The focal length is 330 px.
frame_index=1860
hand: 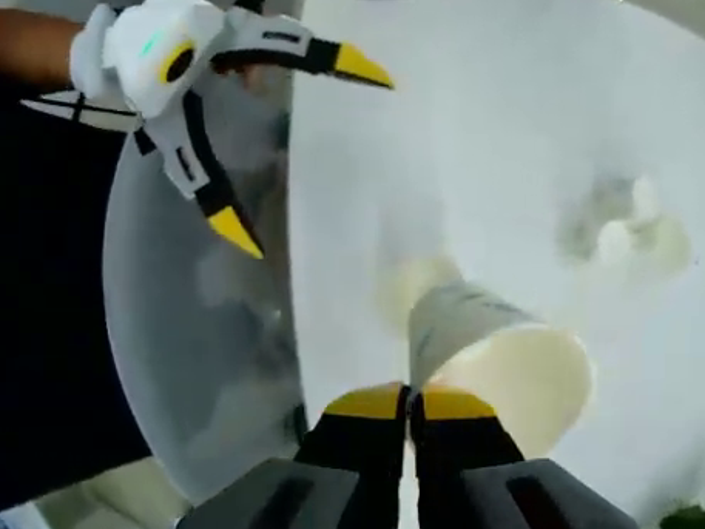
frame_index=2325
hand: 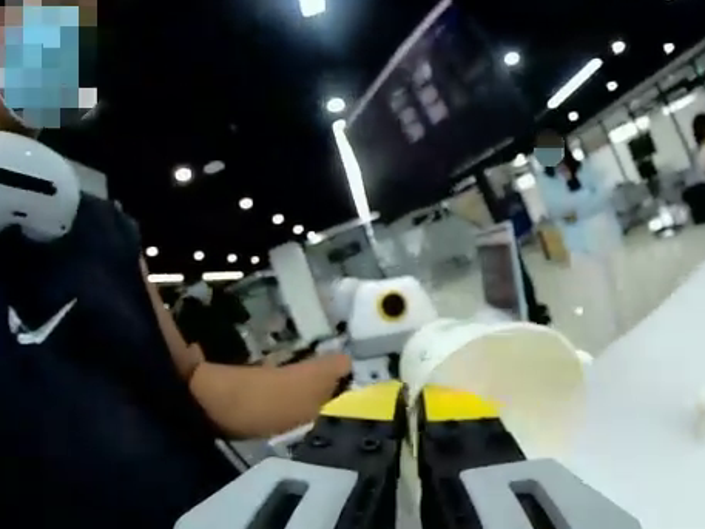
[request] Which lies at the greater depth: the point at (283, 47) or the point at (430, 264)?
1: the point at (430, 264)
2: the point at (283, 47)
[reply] 1
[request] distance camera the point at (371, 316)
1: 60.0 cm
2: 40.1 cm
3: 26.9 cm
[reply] 3
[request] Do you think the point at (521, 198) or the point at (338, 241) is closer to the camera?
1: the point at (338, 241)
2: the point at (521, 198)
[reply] 2
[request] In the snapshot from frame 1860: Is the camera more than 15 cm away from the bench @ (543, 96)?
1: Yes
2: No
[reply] 1
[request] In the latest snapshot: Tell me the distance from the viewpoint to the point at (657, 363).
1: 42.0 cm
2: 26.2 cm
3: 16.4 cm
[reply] 1
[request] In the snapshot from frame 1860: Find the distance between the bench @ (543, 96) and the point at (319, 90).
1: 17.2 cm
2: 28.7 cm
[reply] 2
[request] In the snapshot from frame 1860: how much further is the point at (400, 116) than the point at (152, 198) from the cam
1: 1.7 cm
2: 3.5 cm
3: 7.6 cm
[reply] 3
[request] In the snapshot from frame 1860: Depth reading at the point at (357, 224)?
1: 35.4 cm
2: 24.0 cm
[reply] 1
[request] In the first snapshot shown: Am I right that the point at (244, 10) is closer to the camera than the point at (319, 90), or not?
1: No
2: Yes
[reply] 2
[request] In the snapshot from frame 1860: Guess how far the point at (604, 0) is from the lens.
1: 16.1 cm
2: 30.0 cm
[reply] 2
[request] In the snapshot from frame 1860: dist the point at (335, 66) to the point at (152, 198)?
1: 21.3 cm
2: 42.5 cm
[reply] 1
